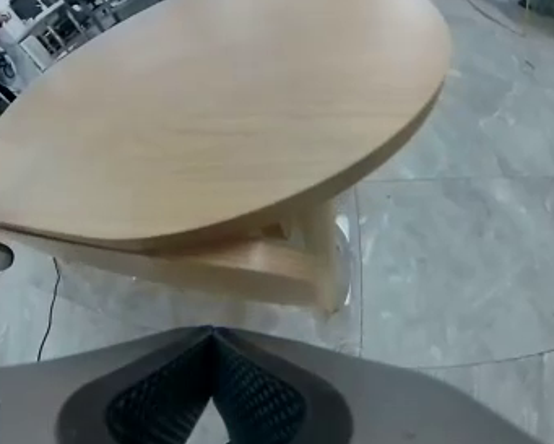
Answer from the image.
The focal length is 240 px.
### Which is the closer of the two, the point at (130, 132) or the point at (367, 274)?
In this photo, of the point at (130, 132) and the point at (367, 274), the one closer to the camera is the point at (130, 132).

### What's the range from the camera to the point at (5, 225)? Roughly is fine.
The distance from the camera to the point at (5, 225) comes out to 13 cm.

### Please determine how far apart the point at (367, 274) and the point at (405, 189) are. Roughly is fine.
Measured in 3D, the distance from the point at (367, 274) to the point at (405, 189) is 23 cm.

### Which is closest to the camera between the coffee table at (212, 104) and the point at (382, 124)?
In the depth comparison of the coffee table at (212, 104) and the point at (382, 124), the closer one is the point at (382, 124).

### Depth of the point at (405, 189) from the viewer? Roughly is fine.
The point at (405, 189) has a depth from the camera of 59 cm.

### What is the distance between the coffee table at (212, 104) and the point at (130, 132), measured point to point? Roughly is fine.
The coffee table at (212, 104) and the point at (130, 132) sit about 6 cm from each other.

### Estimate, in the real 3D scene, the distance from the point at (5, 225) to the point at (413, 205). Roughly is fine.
Straight-line distance, the point at (5, 225) to the point at (413, 205): 71 cm.

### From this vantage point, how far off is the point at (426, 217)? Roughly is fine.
The camera is separated from the point at (426, 217) by 55 cm.

